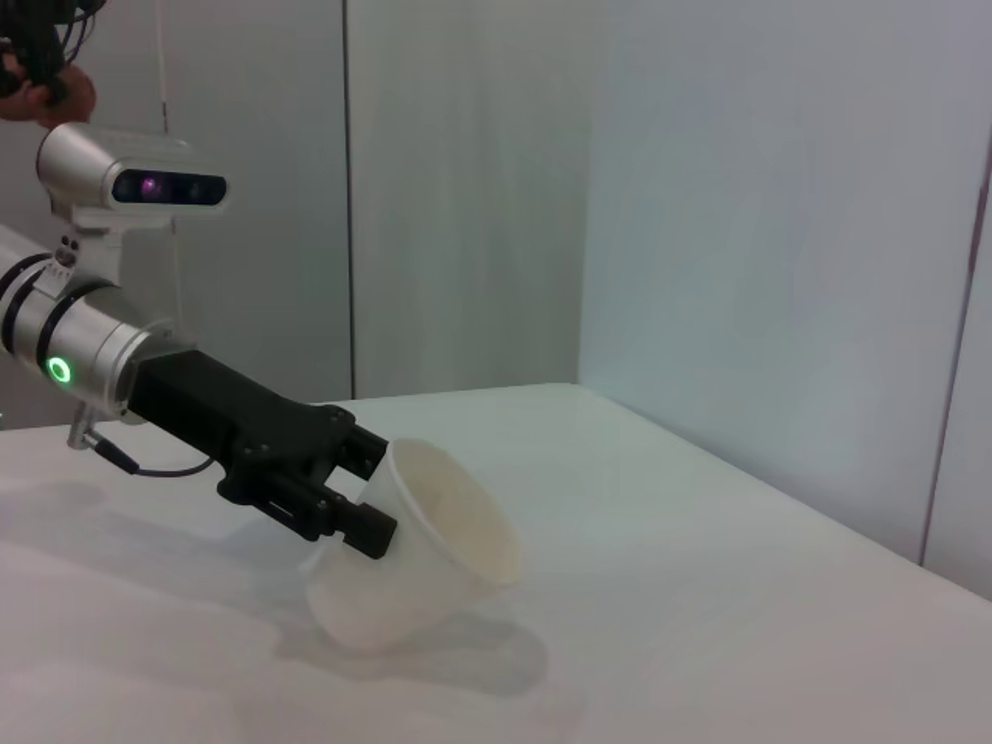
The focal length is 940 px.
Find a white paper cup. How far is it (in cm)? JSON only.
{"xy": [352, 588], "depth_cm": 44.1}
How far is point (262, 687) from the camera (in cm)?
43.1
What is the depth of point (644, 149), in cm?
82.9
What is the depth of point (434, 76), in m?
1.551
